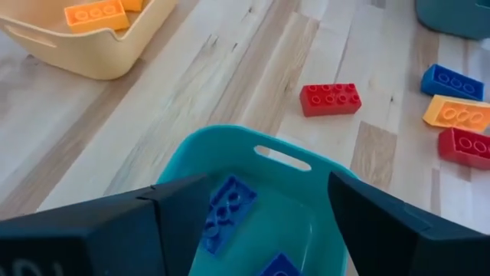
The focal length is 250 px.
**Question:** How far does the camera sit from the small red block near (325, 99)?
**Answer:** That's 27.3 centimeters.

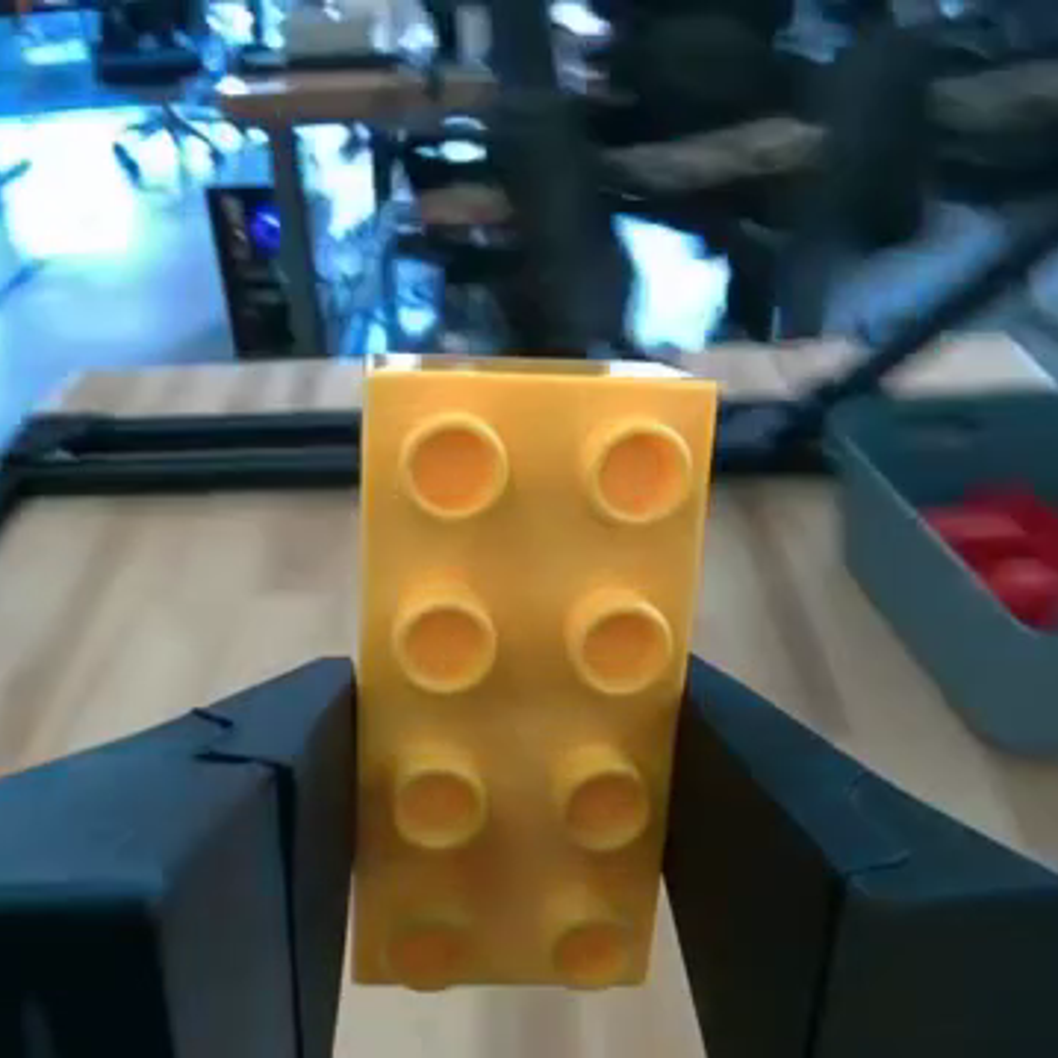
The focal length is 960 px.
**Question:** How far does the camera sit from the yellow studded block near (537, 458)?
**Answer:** That's 8.8 centimeters.

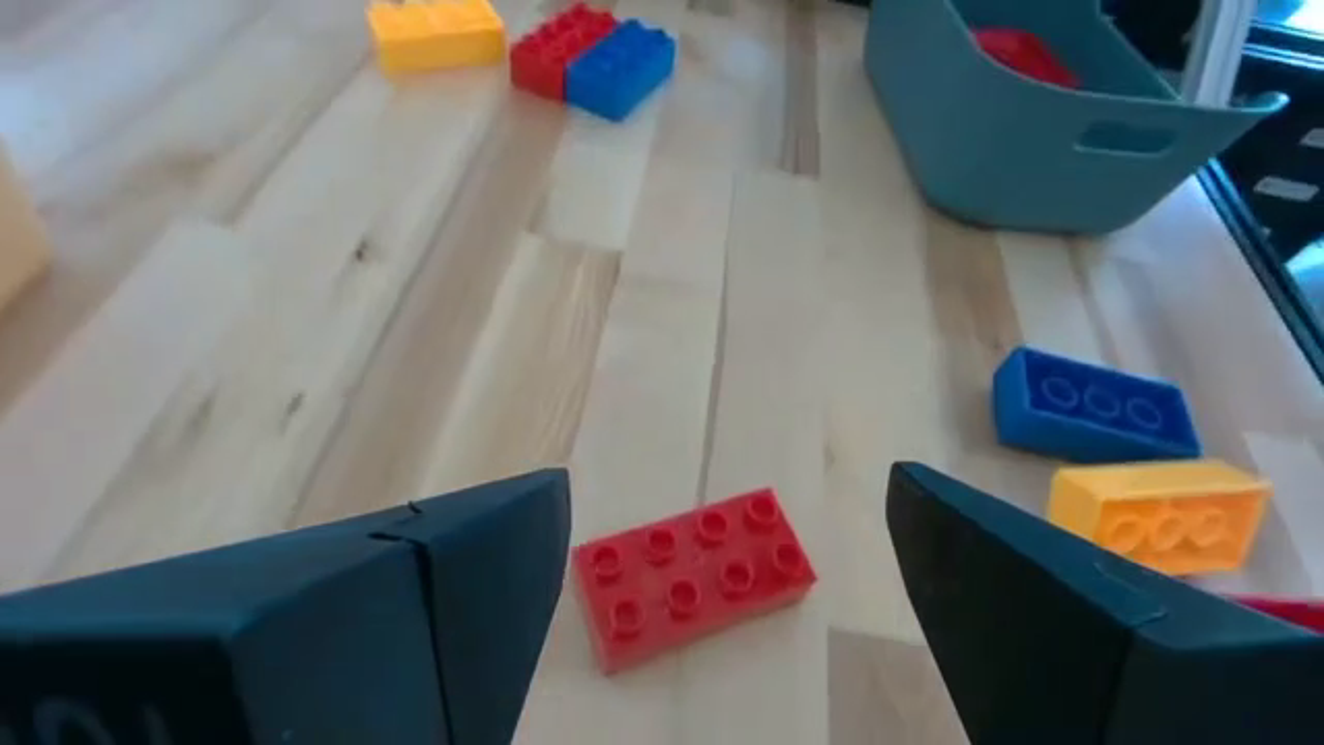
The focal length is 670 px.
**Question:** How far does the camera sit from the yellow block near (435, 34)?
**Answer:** That's 33.5 centimeters.

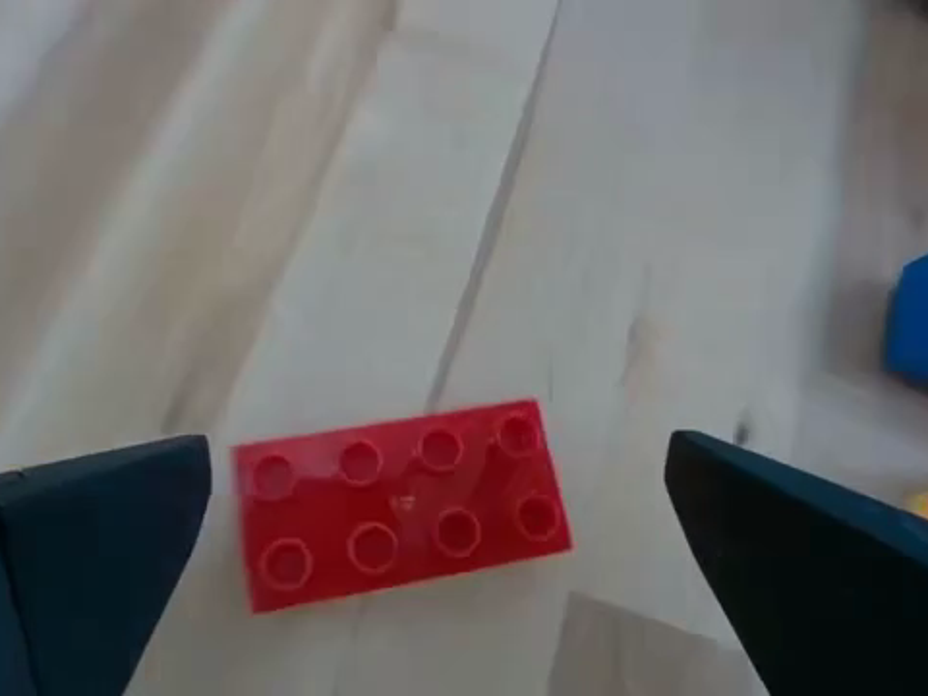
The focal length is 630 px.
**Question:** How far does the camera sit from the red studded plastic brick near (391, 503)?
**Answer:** That's 12.1 centimeters.

